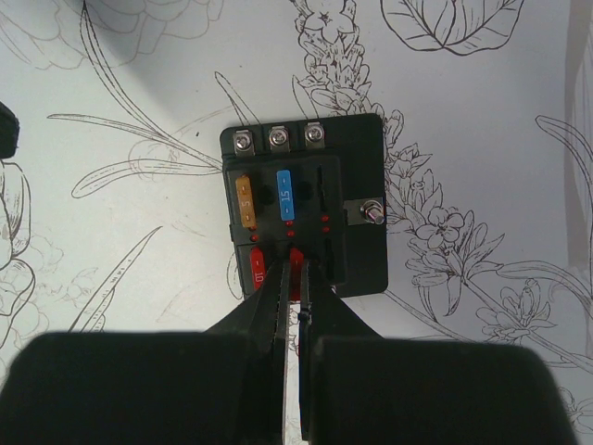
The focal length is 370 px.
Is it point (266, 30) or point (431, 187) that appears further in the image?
point (431, 187)

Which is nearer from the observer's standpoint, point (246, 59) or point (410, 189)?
point (246, 59)

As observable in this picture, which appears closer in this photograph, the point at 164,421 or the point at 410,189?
the point at 164,421

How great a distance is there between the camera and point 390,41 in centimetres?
15.4

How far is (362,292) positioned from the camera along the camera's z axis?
0.179 metres

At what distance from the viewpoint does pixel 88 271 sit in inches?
6.70

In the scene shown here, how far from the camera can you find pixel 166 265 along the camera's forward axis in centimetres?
17.2

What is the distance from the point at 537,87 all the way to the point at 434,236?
0.082 metres

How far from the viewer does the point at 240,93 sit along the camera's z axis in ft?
0.507

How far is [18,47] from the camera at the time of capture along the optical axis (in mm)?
144

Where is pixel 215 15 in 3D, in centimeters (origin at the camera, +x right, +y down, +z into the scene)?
(-3.4, -8.5, 14.6)

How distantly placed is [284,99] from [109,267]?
0.112 meters

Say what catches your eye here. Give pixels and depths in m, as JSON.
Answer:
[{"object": "orange fuse", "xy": [246, 201], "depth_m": 0.140}, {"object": "red fuse", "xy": [258, 269], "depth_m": 0.147}, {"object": "fuse box", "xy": [357, 199], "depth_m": 0.165}, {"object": "blue fuse", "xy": [285, 195], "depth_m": 0.141}]

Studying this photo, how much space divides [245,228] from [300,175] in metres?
0.031

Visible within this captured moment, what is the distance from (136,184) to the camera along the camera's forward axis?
0.529ft

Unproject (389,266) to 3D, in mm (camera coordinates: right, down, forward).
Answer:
(45, 21, 181)

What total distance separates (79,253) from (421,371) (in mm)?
177

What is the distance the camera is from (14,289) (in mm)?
170
